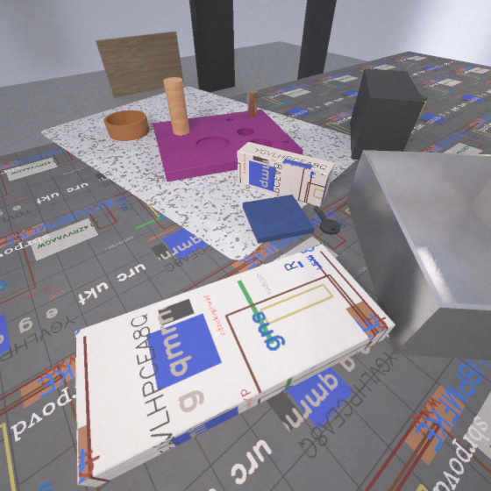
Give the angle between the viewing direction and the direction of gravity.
44°
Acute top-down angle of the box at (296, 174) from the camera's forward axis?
62°
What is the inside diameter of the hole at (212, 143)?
1.9 inches
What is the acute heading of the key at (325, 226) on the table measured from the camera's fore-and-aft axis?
23°
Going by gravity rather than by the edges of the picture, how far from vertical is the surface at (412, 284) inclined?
0°
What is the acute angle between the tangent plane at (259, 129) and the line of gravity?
90°
